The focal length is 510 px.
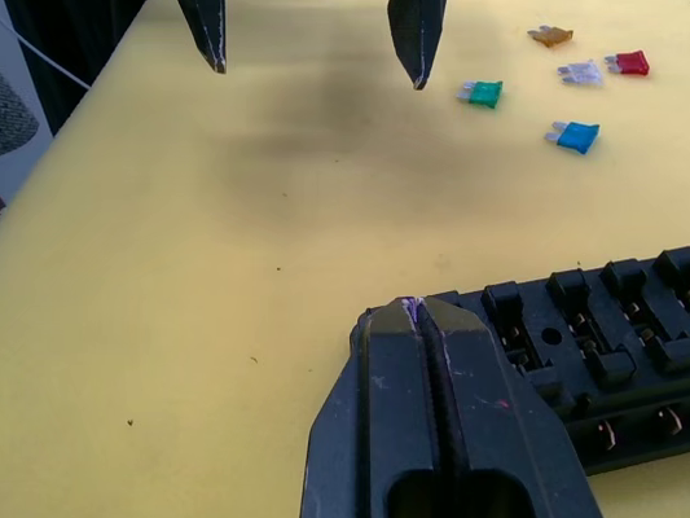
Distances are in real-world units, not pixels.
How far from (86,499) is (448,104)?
20.7cm

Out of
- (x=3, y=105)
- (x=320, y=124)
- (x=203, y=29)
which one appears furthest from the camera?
(x=3, y=105)

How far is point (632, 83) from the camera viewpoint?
0.825ft

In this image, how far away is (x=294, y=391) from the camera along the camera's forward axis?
143 millimetres

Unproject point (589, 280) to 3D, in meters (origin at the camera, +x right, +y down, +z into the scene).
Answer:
(0.067, 0.006, 0.135)

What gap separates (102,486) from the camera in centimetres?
12.8

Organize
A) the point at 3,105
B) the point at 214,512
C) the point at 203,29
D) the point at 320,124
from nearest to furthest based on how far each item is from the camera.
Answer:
the point at 214,512
the point at 203,29
the point at 320,124
the point at 3,105

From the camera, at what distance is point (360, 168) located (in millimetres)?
210

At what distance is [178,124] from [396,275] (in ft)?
0.429

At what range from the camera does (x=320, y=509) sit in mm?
56

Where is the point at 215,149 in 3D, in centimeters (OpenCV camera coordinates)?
(-5.5, -4.7, 22.1)

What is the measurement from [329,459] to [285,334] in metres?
0.097

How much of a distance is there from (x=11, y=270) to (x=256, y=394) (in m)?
0.104

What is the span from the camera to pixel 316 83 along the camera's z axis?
255mm

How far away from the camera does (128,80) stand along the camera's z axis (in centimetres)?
26.4

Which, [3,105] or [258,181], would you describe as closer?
[258,181]

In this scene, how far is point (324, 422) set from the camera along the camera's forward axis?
64 mm

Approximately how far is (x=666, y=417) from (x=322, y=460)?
0.104 meters

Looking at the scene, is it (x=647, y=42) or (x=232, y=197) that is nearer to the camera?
(x=232, y=197)

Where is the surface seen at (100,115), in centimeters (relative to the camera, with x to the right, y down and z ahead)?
(-11.4, -6.7, 24.4)

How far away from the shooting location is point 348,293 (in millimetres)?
166

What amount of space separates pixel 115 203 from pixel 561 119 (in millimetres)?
194
